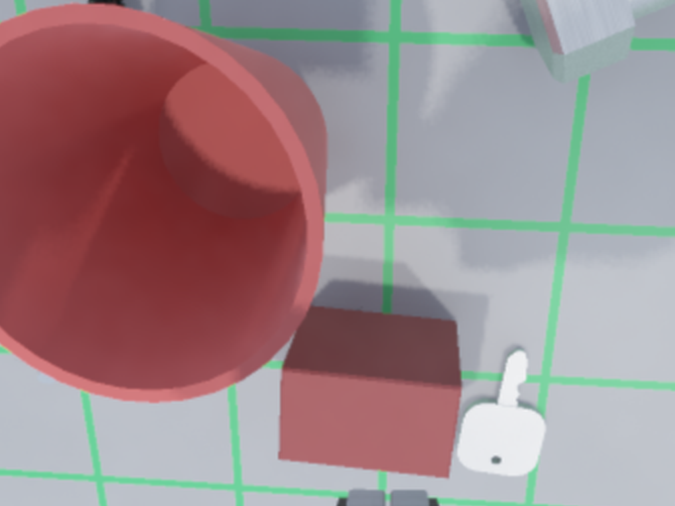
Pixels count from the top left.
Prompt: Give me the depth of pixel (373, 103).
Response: 0.190 m

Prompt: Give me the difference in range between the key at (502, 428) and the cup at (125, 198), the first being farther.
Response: 0.038 m

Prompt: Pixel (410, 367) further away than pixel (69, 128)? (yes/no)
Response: Yes

